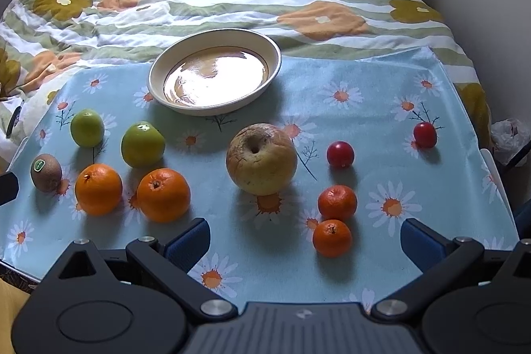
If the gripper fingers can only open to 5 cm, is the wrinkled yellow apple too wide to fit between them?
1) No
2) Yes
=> 2)
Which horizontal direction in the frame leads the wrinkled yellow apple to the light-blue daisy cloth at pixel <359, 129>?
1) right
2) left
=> 1)
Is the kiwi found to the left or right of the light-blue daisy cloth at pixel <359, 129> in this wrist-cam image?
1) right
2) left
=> 2)
